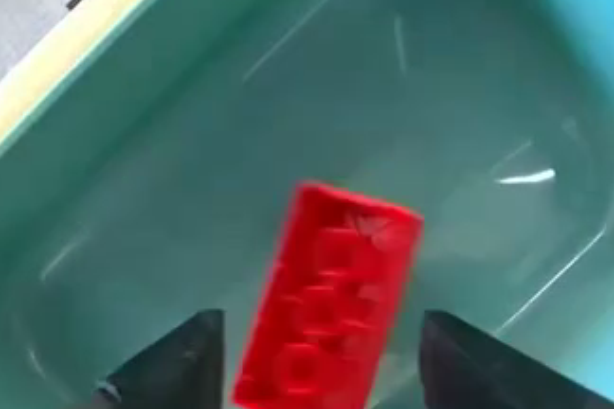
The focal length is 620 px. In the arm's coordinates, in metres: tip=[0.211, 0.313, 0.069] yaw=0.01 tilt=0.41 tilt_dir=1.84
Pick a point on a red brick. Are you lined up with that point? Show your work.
Red brick: pixel (326, 315)
Going straight down, the gripper lands at: (336, 325)
Offset right in the picture ≈ -0.002 m
Offset up in the picture ≈ 0.002 m
Picture right, in the arm's axes = (cos(yaw), sin(yaw)) = (cos(0.01), sin(0.01)) = (1.000, 0.010)
Picture up, in the arm's axes = (-sin(yaw), cos(yaw)) = (-0.010, 1.000)
Move = offset right * picture right + offset up * picture up = -0.002 * (1.000, 0.010) + 0.002 * (-0.010, 1.000) = (-0.002, 0.002) m
Goal = tip + move = (0.211, 0.313) + (-0.002, 0.002) = (0.209, 0.315) m
Distance to move = sqrt((-0.002)^2 + 0.002^2) = 0.003 m
Lined up (within 0.02 m)? 0.003 < 0.02, so yes
